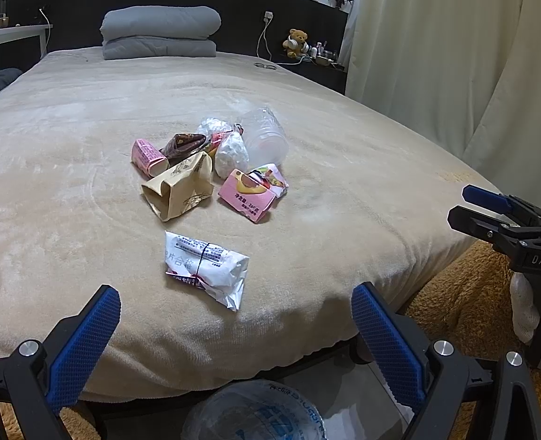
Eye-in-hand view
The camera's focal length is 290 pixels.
**Question:** I want to know how far the spot at (372, 261) is from the spot at (162, 169). Answer in mm. A rough figure will do. Spell it out.
**Answer:** two hundred eighty-seven millimetres

**Question:** How far from the camera would you say the spot at (244, 152) is in mm? A rough figure will do. Spell it out.
**Answer:** three hundred forty-two millimetres

**Question:** Compute the depth of the spot at (162, 169) in camera coordinates. Answer in mm. A rough figure will do. Spell it out.
**Answer:** three hundred twenty-five millimetres

**Question:** Which has more distance from the camera: the spot at (210, 145) or the spot at (269, 395)?
**Answer:** the spot at (269, 395)

**Question:** Okay, the spot at (4, 274) versus the spot at (70, 387): which one's closer to the camera?
**Answer:** the spot at (70, 387)

**Question:** Give me the depth of the spot at (372, 261). Answer in mm. A rough figure will do. Spell it out.
**Answer:** three hundred fifty-eight millimetres

**Question:** how far is the spot at (4, 274) from the spot at (244, 152) in real life
Answer in mm. A rough figure will do. Spell it out.
**Answer:** three hundred two millimetres

**Question:** The spot at (70, 387) is how far from the spot at (210, 145) in mm? A rough figure will do. Spell it out.
**Answer:** three hundred twenty millimetres

